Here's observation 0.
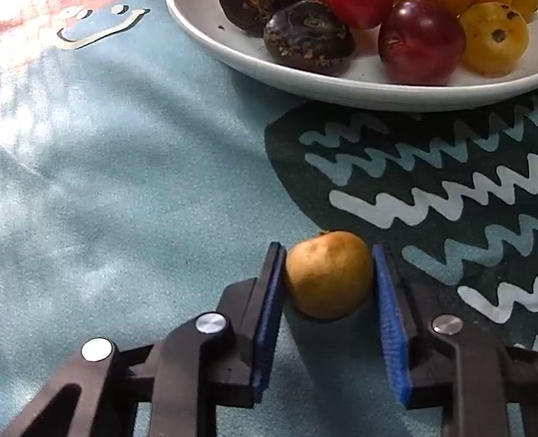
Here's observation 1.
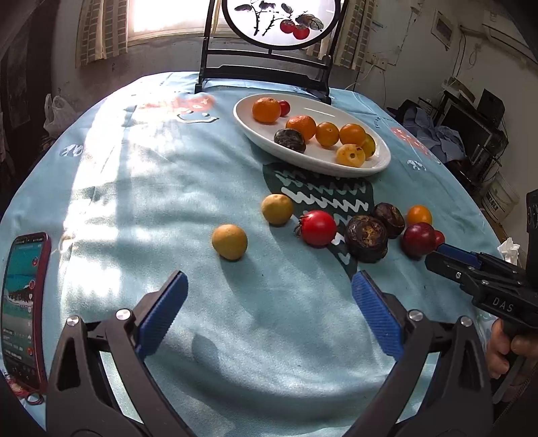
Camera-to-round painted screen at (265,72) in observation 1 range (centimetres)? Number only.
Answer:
46.9
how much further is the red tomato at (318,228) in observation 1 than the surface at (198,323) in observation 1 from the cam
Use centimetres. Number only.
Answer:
5.0
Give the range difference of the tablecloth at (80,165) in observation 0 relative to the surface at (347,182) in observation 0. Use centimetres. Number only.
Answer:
2.7
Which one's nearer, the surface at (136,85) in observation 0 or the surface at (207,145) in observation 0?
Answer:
surface at (207,145) in observation 0
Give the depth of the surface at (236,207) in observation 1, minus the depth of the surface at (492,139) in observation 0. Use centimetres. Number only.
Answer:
4.3
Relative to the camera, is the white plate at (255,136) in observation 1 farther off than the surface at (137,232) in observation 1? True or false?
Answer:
True
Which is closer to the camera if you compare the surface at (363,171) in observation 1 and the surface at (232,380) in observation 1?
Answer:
surface at (232,380) in observation 1
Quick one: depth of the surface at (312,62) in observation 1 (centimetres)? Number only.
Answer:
45.8
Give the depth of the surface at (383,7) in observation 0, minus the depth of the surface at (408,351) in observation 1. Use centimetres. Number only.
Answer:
10.1
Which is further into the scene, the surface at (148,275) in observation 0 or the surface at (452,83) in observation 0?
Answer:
surface at (452,83) in observation 0
